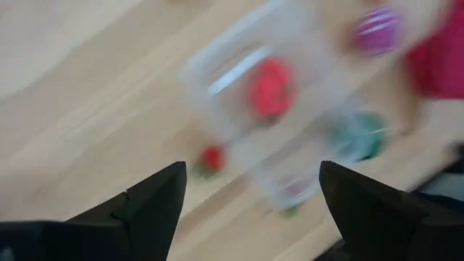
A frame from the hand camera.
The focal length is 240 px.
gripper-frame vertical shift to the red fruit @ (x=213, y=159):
0.080 metres down
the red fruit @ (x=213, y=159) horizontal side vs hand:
left
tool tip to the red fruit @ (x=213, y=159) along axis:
0.174 metres
